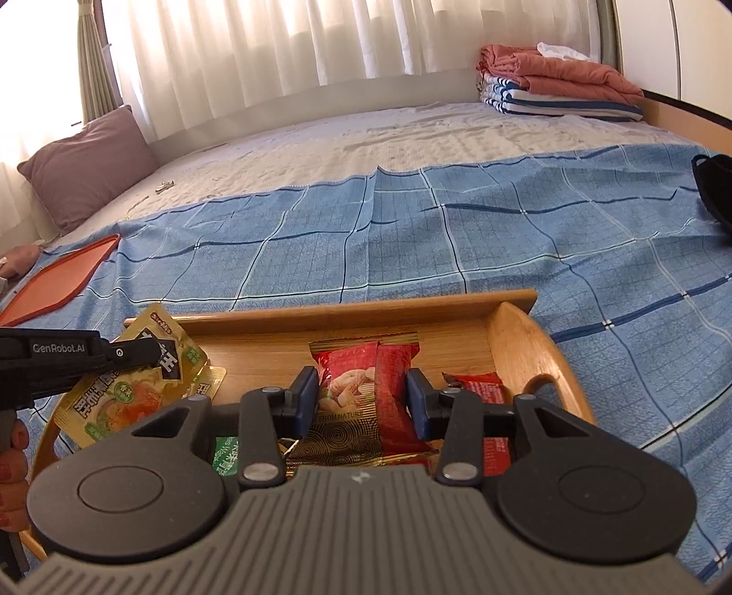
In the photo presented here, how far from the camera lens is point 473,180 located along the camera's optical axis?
19.08 inches

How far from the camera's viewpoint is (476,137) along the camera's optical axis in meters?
0.709

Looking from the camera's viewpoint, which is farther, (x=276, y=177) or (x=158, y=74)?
(x=158, y=74)

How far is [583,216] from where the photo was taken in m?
0.341

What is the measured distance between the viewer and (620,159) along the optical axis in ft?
1.517

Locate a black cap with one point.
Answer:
[714,183]

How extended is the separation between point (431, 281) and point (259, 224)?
0.277 metres

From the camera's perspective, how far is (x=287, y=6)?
3.221 feet

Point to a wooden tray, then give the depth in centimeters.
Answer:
(348, 311), 25.3 centimeters

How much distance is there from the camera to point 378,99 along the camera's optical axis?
4.068ft

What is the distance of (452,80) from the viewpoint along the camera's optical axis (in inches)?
46.10

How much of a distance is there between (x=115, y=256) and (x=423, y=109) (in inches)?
43.60

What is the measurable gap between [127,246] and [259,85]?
1.042 meters

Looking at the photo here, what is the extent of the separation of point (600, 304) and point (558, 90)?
949 millimetres

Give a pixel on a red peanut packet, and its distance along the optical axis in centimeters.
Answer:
(352, 366), 14.3 centimeters

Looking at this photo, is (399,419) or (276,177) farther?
(276,177)

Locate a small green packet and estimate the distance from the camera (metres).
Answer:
(228, 453), 0.149 metres

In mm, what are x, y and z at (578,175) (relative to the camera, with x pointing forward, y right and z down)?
(431, 335, -183)

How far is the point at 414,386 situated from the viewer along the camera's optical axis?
114 mm

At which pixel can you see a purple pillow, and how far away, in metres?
[87,156], 0.959 metres

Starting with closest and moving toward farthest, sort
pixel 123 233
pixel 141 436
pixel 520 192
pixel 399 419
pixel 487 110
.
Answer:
pixel 141 436, pixel 399 419, pixel 520 192, pixel 123 233, pixel 487 110

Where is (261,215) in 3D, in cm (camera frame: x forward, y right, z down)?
(49.2, -15.4, -11.7)

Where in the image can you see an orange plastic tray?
(60, 284)
